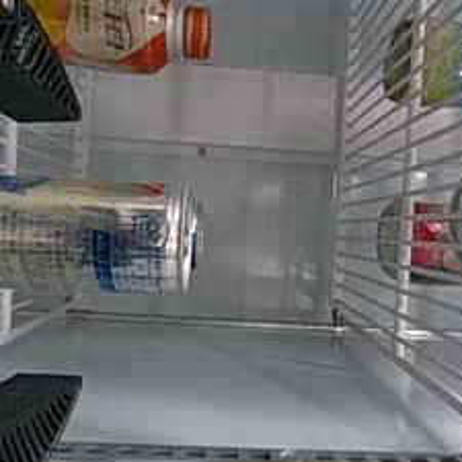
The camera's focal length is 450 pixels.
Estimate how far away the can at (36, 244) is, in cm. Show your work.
Physical size ~ 4.9 cm
Opposite edges: (34, 288), (39, 180)
Size in the image = sqrt((39 - 34)**2 + (288 - 180)**2) = 108 px
Depth = focal length * physical size / size in the image = 450 * 4.9 / 108 = 20.4 cm
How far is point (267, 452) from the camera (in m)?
0.197
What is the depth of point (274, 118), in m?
0.481
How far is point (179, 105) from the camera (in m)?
0.475
